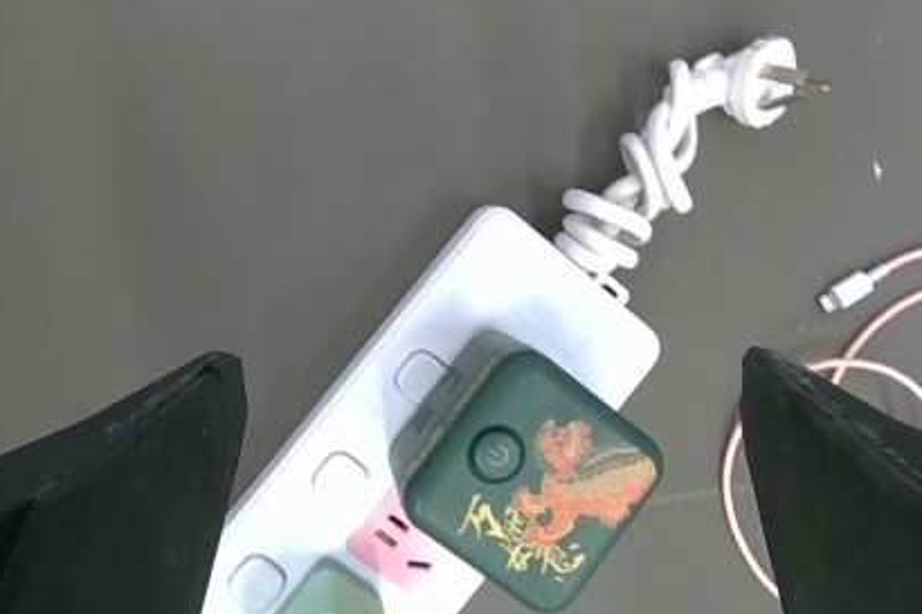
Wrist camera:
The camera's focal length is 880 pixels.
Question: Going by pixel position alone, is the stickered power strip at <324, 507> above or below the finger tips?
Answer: Below.

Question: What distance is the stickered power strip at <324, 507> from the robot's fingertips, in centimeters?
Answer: 15 cm.

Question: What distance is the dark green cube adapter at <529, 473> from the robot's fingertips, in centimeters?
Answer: 9 cm.

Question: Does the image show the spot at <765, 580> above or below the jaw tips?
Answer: Below.

